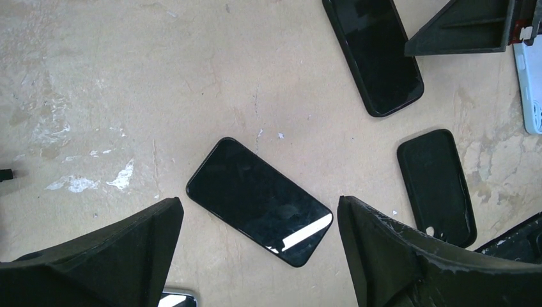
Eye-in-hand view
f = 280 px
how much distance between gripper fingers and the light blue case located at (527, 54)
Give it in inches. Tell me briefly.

Something like 16.7 in.

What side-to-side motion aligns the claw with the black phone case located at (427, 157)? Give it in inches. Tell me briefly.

Best guess: 7.5 in to the right.

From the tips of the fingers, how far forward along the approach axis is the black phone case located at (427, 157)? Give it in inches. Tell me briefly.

About 5.4 in.

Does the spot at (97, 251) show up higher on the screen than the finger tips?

No.

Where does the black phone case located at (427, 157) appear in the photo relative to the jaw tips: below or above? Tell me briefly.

The black phone case located at (427, 157) appears above the jaw tips in the photo.

